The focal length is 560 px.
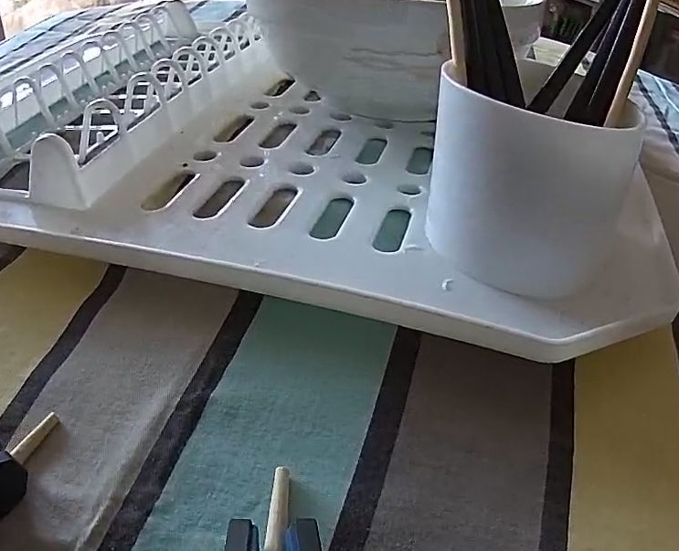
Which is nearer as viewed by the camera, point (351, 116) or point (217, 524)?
point (217, 524)

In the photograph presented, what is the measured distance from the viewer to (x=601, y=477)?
5.51 inches

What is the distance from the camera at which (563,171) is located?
0.149 m

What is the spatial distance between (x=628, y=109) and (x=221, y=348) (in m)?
0.156

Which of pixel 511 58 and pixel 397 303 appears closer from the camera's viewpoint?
pixel 397 303

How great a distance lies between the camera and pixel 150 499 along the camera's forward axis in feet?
0.412

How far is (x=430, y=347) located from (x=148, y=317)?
9.0 cm

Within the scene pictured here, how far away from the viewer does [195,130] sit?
26.9cm

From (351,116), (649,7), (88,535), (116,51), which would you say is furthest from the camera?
(116,51)

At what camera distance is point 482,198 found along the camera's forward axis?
165 mm

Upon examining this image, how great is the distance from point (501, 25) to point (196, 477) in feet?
0.589

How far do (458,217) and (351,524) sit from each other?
0.328 feet

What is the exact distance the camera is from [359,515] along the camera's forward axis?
0.127 metres

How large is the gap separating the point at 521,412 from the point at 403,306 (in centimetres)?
4.6

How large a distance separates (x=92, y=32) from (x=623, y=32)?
46.6cm

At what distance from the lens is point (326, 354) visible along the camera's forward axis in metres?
0.166

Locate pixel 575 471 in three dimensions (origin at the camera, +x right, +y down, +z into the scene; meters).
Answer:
(0.067, 0.051, 0.141)

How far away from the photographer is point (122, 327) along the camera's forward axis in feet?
0.561

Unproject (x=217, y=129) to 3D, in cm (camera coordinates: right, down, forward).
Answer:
(-5.8, -7.4, 27.1)

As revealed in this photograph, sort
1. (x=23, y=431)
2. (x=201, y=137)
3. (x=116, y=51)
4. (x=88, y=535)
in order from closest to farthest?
(x=88, y=535)
(x=23, y=431)
(x=201, y=137)
(x=116, y=51)

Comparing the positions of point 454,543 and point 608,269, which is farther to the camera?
point 608,269

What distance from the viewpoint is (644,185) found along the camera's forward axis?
235mm

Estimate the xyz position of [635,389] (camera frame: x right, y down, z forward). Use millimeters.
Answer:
(99, 32, 166)
